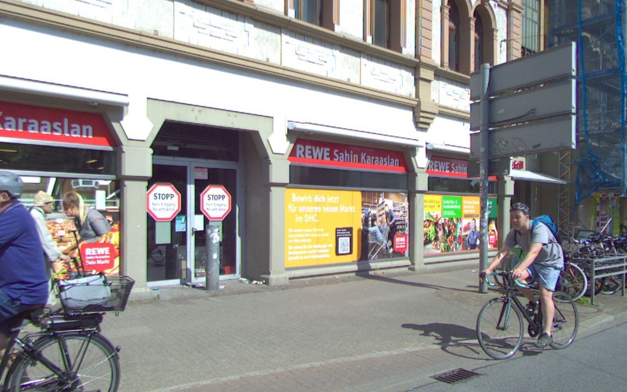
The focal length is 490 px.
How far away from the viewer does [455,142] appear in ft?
45.4

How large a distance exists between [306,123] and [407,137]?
3407 mm

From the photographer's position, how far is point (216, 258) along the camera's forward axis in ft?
28.5

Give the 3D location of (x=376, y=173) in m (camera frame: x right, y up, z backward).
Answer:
(1.80, 0.61, -14.08)

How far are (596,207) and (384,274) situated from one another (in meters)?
14.0

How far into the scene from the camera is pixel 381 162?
39.8ft

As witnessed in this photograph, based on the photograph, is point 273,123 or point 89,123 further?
point 273,123

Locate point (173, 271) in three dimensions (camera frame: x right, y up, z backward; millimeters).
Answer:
(-2971, -1542, -10137)

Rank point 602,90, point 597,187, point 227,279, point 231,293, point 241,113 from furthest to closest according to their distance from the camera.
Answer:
point 602,90 > point 597,187 > point 227,279 > point 241,113 > point 231,293

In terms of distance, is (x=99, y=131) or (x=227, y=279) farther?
(x=227, y=279)

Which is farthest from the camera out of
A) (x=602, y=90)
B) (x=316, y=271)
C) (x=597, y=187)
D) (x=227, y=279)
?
(x=602, y=90)

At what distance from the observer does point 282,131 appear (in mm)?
9782

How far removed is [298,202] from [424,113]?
14.6 ft

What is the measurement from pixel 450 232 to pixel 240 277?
676cm

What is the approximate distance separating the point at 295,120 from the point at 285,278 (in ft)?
10.2

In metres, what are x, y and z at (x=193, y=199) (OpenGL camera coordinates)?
(-2.38, -0.07, -9.53)

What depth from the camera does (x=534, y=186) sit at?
20391mm

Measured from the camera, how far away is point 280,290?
8992 millimetres

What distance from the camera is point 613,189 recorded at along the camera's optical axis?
1876 centimetres

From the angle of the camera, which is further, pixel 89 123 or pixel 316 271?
pixel 316 271

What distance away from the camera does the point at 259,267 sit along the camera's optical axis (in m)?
9.88

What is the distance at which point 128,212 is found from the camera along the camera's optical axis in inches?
304

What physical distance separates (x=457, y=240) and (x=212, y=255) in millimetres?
7390
